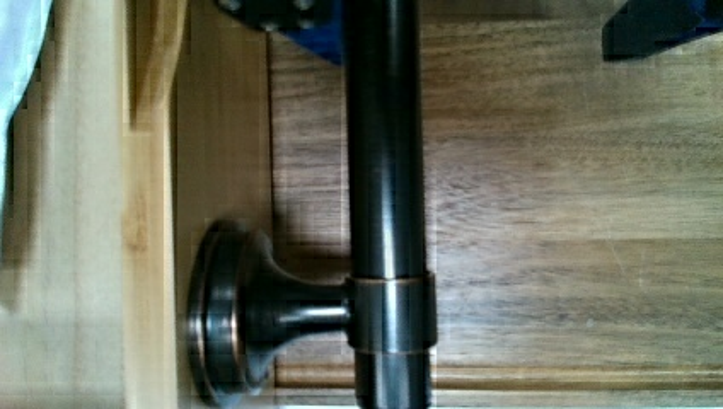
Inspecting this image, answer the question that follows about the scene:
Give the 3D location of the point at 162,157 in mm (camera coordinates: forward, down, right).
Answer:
(124, -10, -48)

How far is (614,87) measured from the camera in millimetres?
205

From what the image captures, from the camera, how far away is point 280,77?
0.217 meters

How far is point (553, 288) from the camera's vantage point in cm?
20.5

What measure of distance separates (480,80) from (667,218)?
0.089 metres

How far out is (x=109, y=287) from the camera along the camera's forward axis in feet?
0.703

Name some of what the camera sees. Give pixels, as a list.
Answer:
- handle (386, 196)

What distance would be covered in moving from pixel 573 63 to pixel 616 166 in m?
0.043

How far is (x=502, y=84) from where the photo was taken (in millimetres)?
208

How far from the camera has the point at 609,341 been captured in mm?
203

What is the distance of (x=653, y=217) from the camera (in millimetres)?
203

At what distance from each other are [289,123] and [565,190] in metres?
0.114

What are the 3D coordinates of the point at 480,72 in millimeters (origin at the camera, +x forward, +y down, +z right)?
(209, -50, 44)

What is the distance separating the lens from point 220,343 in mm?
129
